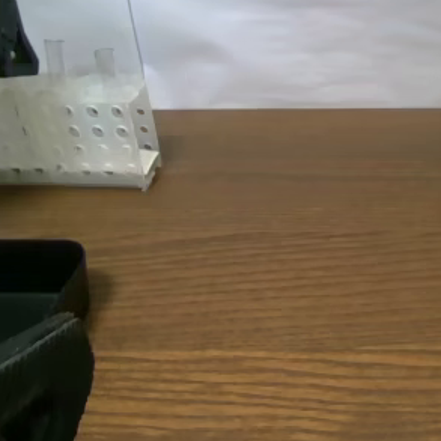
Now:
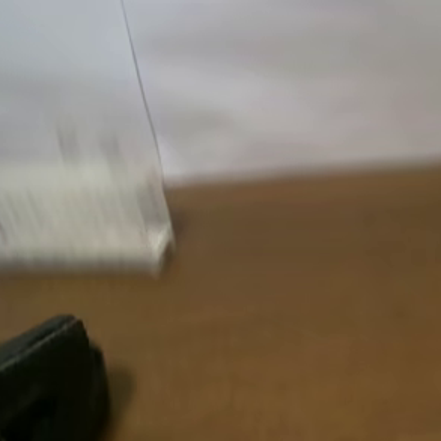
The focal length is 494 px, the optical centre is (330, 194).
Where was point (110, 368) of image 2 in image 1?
[90, 273]
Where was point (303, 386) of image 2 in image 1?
[278, 297]
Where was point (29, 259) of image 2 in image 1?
[10, 171]
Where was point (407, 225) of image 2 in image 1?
[389, 162]
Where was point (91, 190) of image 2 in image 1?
[75, 102]
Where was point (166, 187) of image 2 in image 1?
[154, 111]
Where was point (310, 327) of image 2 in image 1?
[288, 247]
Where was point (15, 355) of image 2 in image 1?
on the gripper
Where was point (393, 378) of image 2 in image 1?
[365, 295]
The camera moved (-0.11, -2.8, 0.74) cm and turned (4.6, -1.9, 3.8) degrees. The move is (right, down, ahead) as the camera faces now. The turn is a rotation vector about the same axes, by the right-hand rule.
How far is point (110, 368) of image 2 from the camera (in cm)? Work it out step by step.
In image 1: (90, 273)
Lens distortion: small
With the camera's turn undone = (90, 273) rotated by (-4.6, 1.9, -3.8) degrees = (113, 328)
Shift in y = 328 - 368 = -40 px
Pixels from centre = 328 - 194 = 134 px
Depth = (focal length * move down - pixels from centre * move ahead) / shift = (494 * (-2.8) - 134 * 0.74) / (-40) = (-1383.2 - 99.16) / (-40) = -1482.36 / (-40) = 37.1 cm
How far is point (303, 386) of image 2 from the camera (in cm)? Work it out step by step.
In image 1: (278, 297)
Lens distortion: small
With the camera's turn undone = (278, 297) rotated by (-4.6, 1.9, -3.8) degrees = (302, 342)
Shift in y = 342 - 386 = -44 px
Pixels from centre = 342 - 194 = 148 px
Depth = (focal length * move down - pixels from centre * move ahead) / shift = (494 * (-2.8) - 148 * 0.74) / (-44) = (-1383.2 - 109.52) / (-44) = -1492.72 / (-44) = 33.9 cm
